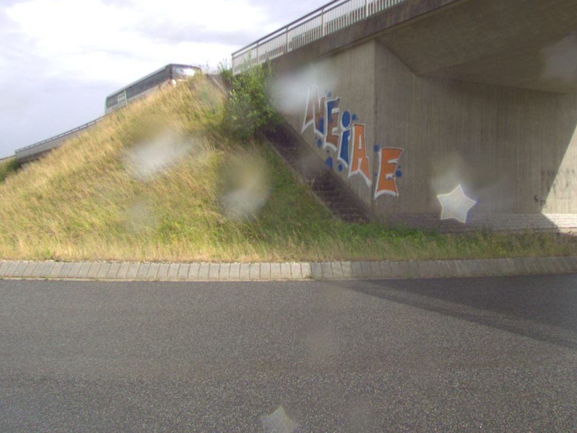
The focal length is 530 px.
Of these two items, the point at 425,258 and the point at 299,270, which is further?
the point at 425,258

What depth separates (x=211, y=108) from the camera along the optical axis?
19207 millimetres

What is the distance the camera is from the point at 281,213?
1426 centimetres

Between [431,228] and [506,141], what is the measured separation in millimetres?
5258

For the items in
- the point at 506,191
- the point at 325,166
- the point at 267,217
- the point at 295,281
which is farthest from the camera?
the point at 506,191

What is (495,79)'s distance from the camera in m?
17.2

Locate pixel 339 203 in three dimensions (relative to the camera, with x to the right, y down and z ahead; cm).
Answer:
(149, -37, 1579)

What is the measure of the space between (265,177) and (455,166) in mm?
6431

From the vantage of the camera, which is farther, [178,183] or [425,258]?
[178,183]

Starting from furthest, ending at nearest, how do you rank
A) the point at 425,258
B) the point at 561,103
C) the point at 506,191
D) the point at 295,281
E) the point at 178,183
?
the point at 561,103 → the point at 506,191 → the point at 178,183 → the point at 425,258 → the point at 295,281

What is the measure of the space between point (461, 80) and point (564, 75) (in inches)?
124

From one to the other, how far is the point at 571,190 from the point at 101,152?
58.8 feet

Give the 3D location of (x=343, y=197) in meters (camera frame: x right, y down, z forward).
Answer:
(1.66, -0.58, 16.25)

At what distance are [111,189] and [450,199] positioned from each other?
1068 centimetres

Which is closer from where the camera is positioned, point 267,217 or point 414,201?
point 267,217

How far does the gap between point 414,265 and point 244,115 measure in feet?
31.0

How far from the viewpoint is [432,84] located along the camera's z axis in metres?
16.8

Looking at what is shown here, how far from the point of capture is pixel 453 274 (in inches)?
372

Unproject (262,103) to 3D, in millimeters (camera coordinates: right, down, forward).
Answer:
(-818, -3468, 16629)

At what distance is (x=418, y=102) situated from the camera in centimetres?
1652

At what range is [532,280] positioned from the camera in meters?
9.44

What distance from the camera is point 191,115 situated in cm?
1893

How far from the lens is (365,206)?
52.2 ft
